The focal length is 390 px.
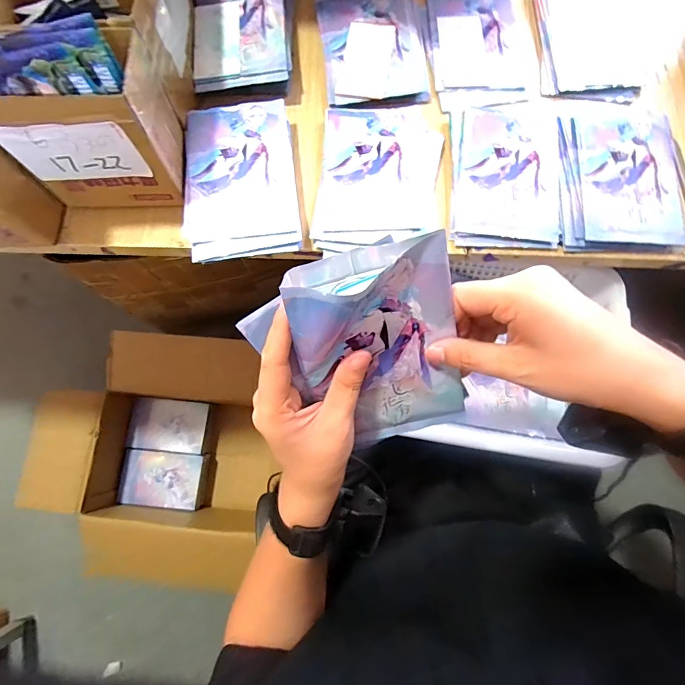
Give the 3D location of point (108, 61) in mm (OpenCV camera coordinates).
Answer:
(-202, -243, 336)

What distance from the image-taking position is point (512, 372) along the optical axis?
25.9 centimetres

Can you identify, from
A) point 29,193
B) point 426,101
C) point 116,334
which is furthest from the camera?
point 116,334

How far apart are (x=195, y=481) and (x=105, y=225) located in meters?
0.78

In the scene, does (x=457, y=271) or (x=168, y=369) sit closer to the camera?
(x=457, y=271)

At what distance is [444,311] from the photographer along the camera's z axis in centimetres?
27.3

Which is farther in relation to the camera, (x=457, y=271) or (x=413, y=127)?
(x=457, y=271)

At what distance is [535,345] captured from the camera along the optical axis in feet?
0.81

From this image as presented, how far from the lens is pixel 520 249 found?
459mm

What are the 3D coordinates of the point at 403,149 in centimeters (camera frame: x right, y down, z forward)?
(7.6, -23.8, 48.0)

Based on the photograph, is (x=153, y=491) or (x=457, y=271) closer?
(x=457, y=271)

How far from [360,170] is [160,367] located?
31.56 inches

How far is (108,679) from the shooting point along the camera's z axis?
994 millimetres

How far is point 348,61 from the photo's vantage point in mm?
510

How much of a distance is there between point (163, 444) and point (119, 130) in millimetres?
877

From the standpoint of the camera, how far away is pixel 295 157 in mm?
495

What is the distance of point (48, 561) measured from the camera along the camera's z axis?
1346 millimetres

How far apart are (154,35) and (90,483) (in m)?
0.94

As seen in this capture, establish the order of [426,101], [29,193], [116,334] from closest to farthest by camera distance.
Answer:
1. [29,193]
2. [426,101]
3. [116,334]

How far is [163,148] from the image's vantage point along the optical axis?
16.17 inches

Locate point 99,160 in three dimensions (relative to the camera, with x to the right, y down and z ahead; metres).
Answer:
(-0.255, -0.191, 0.407)

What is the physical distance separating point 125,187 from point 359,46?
35.2 cm

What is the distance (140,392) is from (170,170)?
746mm
